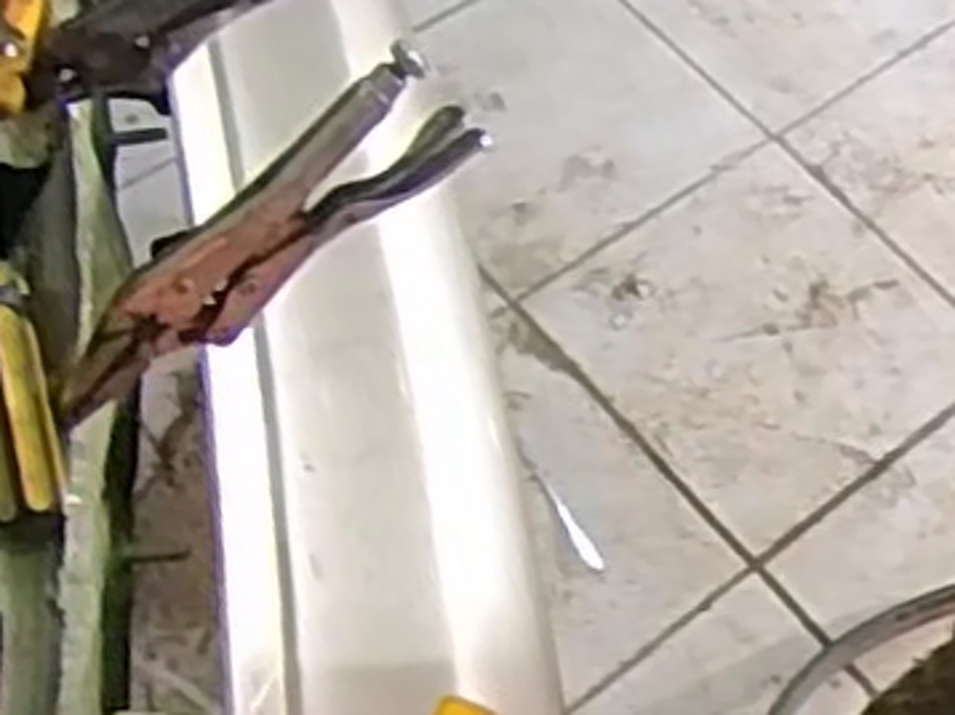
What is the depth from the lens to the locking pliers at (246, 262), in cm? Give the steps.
Opposite edges: (65, 430), (451, 105)
Real span parallel to the image plane ≈ 14.8 cm
Apparent span = √((451 - 65)² + (430 - 105)²) = 505 px
Focal length ≈ 1570 px
Distance = focal length · real span / apparent span = 1570 · 14.8 / 505 = 46.0 cm
